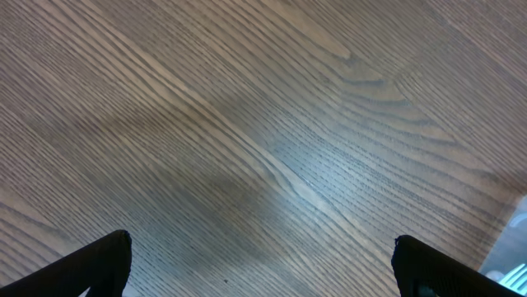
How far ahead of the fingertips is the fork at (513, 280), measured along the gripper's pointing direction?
Approximately 10.1 centimeters.

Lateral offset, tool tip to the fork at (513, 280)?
That's 23.6 centimeters right.

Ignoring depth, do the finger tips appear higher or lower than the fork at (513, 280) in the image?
The finger tips are higher in the image.

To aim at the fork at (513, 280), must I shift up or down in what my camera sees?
That's a move down.

